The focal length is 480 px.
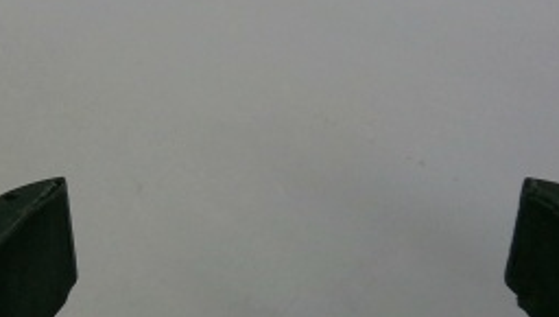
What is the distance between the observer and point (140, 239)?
0.565 ft

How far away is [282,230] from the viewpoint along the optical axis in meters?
0.18

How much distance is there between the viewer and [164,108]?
0.23m

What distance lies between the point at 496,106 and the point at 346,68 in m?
0.07

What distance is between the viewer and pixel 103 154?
0.20 meters

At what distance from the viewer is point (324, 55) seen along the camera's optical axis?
256mm

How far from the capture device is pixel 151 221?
17.8cm

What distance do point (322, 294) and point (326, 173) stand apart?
0.05 meters

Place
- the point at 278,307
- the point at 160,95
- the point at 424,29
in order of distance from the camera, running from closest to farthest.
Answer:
the point at 278,307 → the point at 160,95 → the point at 424,29

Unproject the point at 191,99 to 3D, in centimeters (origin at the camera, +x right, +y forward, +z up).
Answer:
(-4.3, 22.9, 2.9)

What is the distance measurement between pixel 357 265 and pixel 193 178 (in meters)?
0.07

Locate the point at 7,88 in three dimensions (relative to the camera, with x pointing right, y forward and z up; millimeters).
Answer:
(-139, 234, 36)

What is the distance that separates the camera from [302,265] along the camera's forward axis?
166 mm

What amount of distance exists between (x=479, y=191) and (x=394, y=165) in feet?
0.11

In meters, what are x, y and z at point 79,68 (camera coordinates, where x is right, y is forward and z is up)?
(-0.106, 0.246, 0.048)

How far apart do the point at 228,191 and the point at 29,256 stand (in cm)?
12.0

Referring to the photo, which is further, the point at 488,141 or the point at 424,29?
the point at 424,29

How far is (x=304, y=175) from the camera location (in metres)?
0.20

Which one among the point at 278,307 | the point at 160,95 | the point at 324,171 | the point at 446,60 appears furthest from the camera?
the point at 446,60

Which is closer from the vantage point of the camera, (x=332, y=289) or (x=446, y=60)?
(x=332, y=289)

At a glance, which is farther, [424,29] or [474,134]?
[424,29]

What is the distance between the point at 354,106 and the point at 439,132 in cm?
4.0

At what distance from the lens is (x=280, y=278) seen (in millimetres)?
162
